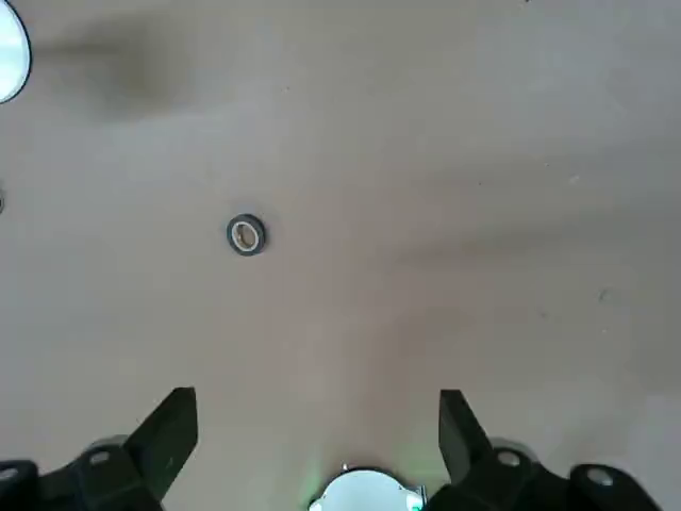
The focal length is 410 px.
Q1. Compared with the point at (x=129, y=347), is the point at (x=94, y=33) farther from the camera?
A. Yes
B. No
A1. B

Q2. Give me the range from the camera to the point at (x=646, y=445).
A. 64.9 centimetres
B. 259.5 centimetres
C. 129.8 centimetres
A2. A

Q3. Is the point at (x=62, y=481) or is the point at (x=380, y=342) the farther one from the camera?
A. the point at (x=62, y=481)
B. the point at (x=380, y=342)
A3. B

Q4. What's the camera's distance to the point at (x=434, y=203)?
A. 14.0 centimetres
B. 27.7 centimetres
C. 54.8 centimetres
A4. C

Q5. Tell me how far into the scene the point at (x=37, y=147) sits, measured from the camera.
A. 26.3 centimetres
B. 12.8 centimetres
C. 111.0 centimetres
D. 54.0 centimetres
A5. D

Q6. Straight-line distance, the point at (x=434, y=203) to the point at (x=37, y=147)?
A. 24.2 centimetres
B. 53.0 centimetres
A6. B

